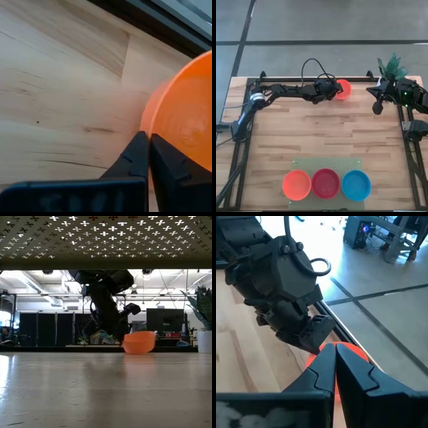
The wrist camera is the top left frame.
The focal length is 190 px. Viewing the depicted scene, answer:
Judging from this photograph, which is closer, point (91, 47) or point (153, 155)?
point (153, 155)

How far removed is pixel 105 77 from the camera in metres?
0.14

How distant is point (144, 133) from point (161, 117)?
0.124 ft

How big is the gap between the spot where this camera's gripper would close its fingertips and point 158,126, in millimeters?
29

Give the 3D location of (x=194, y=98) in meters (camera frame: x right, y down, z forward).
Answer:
(0.069, -0.006, 0.140)

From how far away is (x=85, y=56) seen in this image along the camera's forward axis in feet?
0.45

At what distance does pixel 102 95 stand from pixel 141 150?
0.225 ft

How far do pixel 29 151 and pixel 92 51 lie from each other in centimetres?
7.9

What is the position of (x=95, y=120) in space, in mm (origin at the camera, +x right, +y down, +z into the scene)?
(-7, 10, 135)

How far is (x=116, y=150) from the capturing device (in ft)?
0.46

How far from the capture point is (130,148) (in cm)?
8.2

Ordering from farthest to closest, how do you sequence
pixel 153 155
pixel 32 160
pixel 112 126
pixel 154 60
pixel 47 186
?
pixel 154 60
pixel 112 126
pixel 32 160
pixel 153 155
pixel 47 186

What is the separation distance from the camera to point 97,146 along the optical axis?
5.26 inches

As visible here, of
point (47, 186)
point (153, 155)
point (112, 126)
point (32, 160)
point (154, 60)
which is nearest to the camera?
point (47, 186)

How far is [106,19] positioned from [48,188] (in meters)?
0.14

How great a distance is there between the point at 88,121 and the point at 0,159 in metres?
0.05

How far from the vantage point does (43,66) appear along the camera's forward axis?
126mm

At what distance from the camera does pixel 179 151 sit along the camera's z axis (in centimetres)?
7.7

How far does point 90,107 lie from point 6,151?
0.06 meters

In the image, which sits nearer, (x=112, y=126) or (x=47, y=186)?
(x=47, y=186)

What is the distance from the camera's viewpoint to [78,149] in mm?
128

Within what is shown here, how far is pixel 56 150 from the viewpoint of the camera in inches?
4.82

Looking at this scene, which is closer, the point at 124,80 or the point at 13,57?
the point at 13,57

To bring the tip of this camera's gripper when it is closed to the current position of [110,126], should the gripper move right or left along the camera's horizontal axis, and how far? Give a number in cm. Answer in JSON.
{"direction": "left", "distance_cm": 2.2}

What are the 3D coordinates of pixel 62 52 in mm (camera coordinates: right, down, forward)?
(-28, -35, 132)

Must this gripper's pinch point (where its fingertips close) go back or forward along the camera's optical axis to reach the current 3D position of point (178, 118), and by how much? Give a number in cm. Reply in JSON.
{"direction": "forward", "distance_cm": 3.1}

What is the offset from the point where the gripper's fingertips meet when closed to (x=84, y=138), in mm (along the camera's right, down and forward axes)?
(-40, 1, 24)
